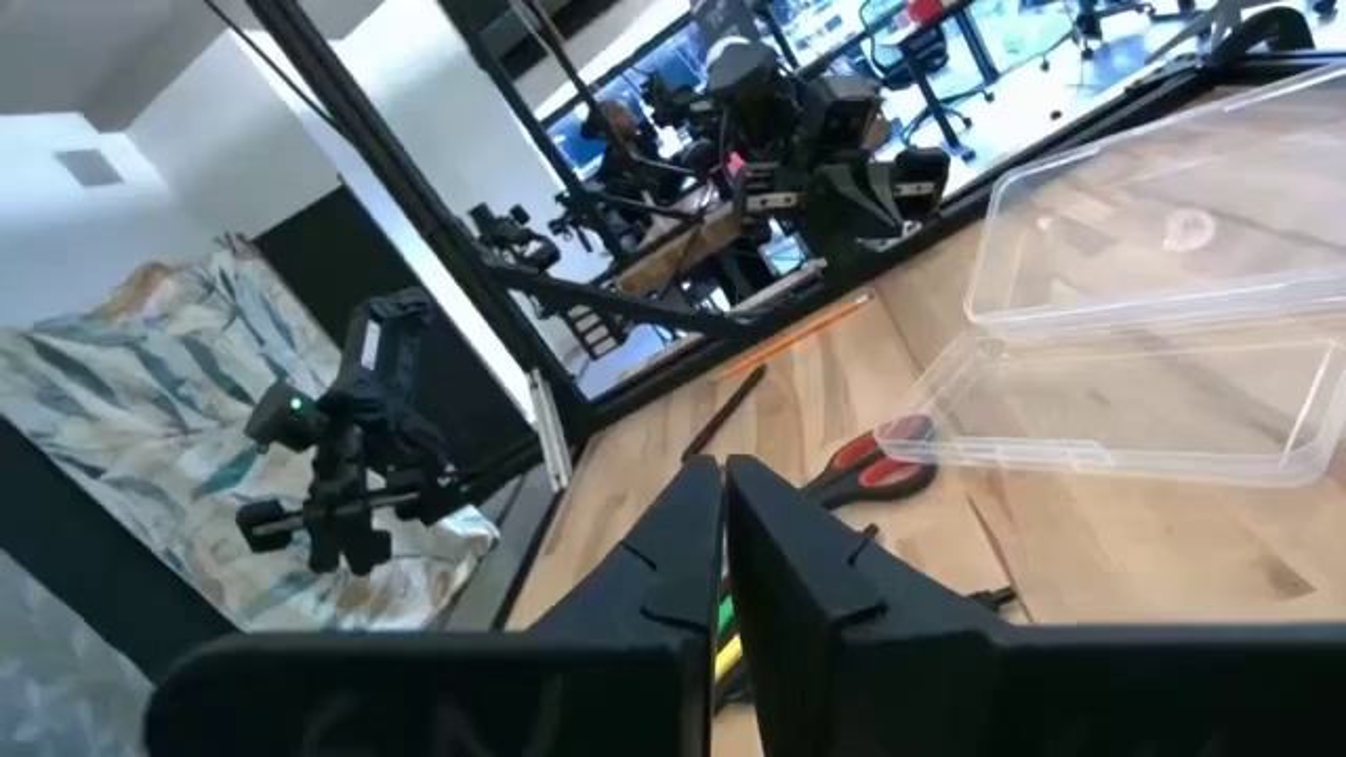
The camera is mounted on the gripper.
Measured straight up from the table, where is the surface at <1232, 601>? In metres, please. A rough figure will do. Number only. 0.00
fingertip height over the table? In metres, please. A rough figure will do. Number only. 0.19
